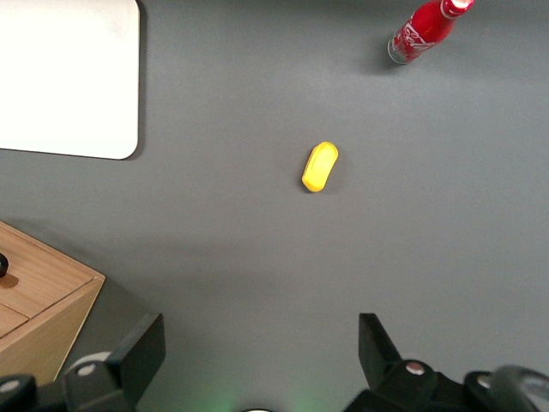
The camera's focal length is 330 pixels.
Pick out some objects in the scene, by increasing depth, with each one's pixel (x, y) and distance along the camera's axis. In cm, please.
- red bottle: [434, 21]; 38.7 cm
- wooden box: [47, 296]; 49.7 cm
- yellow plastic object: [321, 161]; 52.2 cm
- white board: [69, 69]; 53.8 cm

